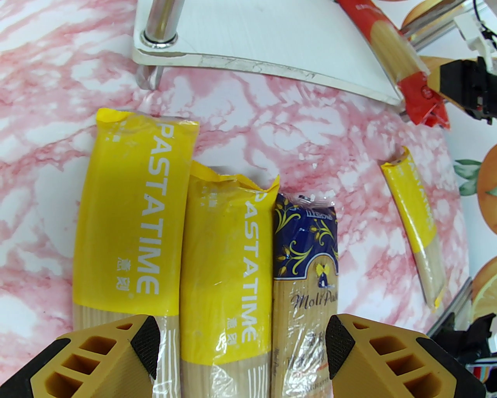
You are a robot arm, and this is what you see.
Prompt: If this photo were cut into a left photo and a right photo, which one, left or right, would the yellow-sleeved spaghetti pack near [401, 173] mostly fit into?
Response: right

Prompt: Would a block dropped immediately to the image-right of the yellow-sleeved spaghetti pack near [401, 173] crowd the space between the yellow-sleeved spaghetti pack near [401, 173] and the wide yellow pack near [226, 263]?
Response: no

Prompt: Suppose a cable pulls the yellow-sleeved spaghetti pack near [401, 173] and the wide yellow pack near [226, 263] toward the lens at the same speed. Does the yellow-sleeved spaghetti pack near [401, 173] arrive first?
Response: no

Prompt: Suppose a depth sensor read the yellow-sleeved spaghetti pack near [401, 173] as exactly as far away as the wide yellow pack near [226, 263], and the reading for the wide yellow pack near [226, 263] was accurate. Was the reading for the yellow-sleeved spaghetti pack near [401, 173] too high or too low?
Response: too low

